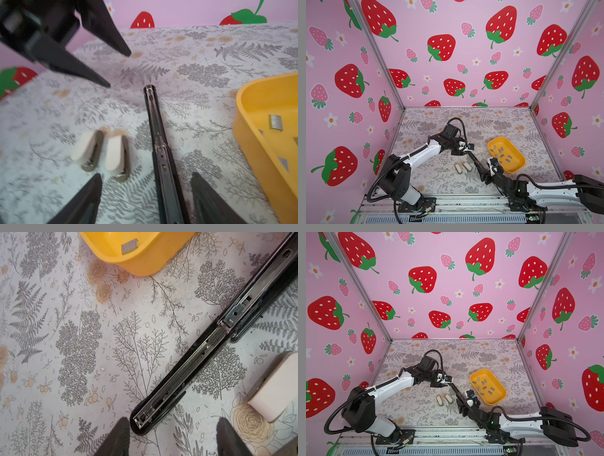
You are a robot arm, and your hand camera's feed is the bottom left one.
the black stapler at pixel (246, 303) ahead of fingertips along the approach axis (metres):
0.111
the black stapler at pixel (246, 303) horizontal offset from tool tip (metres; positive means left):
-0.075
